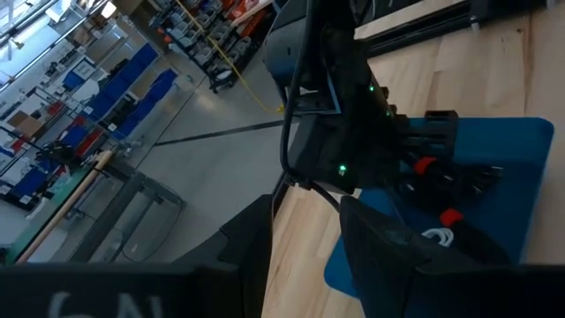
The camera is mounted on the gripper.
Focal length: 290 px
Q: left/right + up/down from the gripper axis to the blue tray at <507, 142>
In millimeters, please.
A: You'd move 273 mm to the right and 45 mm down.
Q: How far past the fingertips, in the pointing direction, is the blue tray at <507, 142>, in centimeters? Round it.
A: 25 cm.
